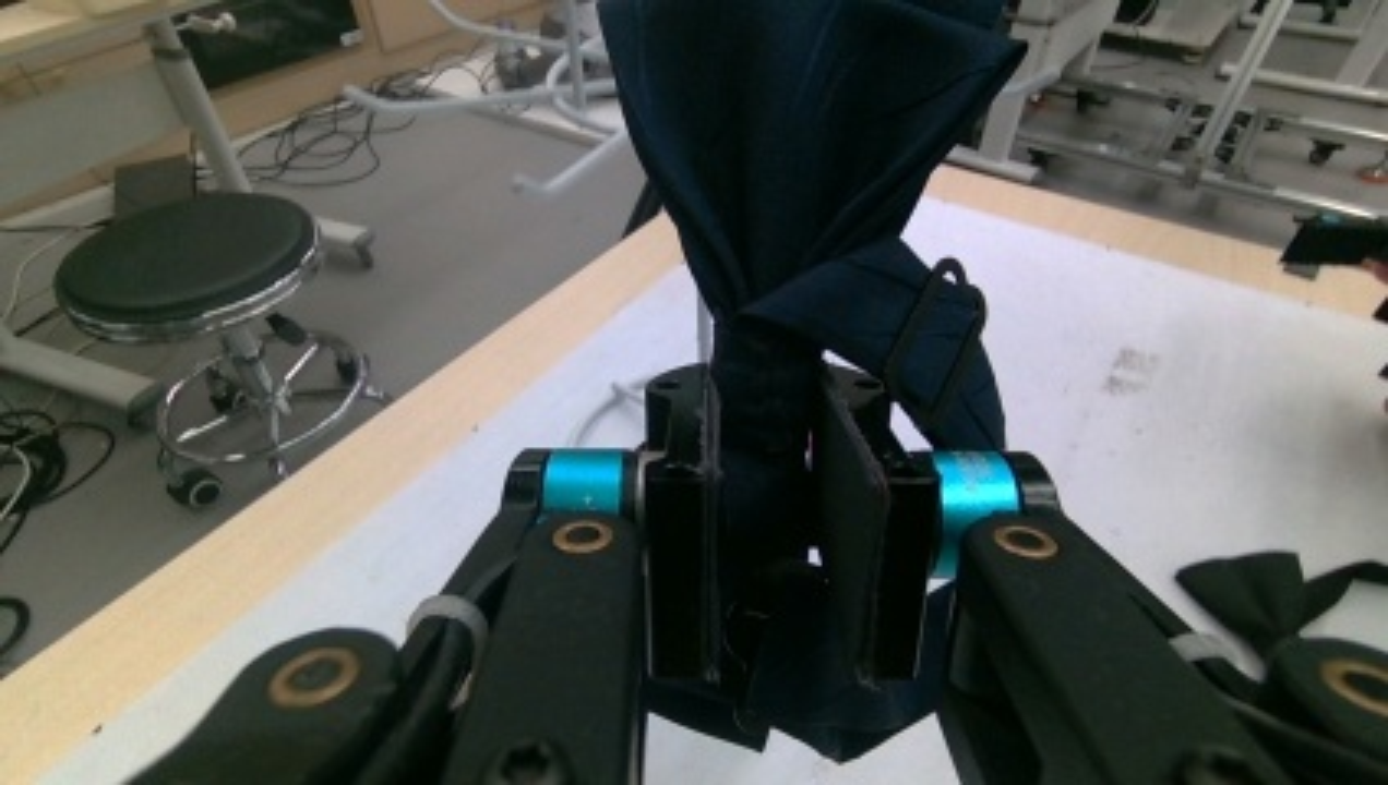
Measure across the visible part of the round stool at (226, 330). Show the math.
True size ≈ 40.7 cm
Edge pixels: (154, 207), (295, 446)
Size in the image = √((295 − 154)² + (446 − 207)²) = 277 px
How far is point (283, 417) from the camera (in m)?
1.207
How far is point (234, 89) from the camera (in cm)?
215.5
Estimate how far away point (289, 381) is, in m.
1.196
